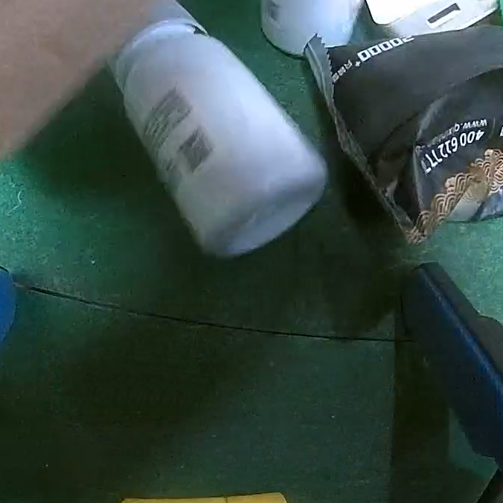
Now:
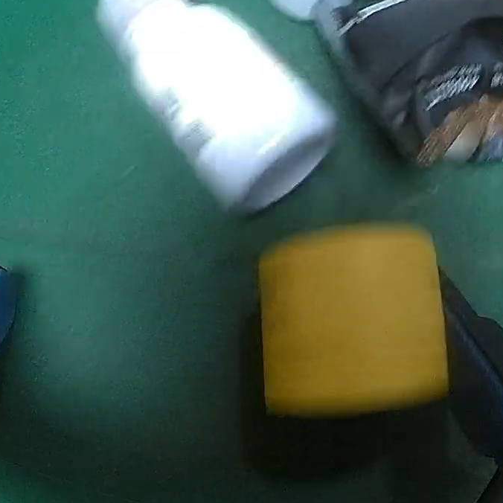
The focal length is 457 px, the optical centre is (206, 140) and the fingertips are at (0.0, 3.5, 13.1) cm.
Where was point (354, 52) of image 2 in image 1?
[347, 103]
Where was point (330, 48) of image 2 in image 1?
[322, 91]
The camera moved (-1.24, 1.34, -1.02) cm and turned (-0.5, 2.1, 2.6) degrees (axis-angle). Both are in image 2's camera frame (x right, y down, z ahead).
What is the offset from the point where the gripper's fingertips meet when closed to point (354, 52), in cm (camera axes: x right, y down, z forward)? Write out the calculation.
Same point in image 1: (347, 103)
Lens distortion: too large to triangulate
Estimated depth ≈ 13.6 cm
Right of the camera ≈ 4.6 cm
Down from the camera ≈ -2.8 cm
Offset = (right, down, depth) - fingertips = (4.6, -2.8, 13.6) - (0.0, 3.5, 13.1) = (4.6, -6.3, 0.5) cm
Between the fingers? no
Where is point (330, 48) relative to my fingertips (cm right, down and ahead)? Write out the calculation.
Same point in image 1: (322, 91)
Lens distortion: small
With the camera's turn undone = (322, 91) rotated by (0.5, -2.1, -2.6) degrees = (302, 83)
Parallax in y = 83 - 48 = 35 px
Pixels from centre = 83 - 140 = -57 px
Depth = (focal length · move down - pixels from centre · move ahead) / parallax = (457 · 1.34 - (-57) · (-1.02)) / 35 = (612.38 - 58.14) / 35 = 554.24 / 35 = 15.8 cm
Right of the camera ≈ 4.4 cm
Down from the camera ≈ -3.3 cm
Offset = (right, down, depth) - fingertips = (4.4, -3.3, 15.8) - (0.0, 3.5, 13.1) = (4.4, -6.8, 2.7) cm
Between the fingers? no
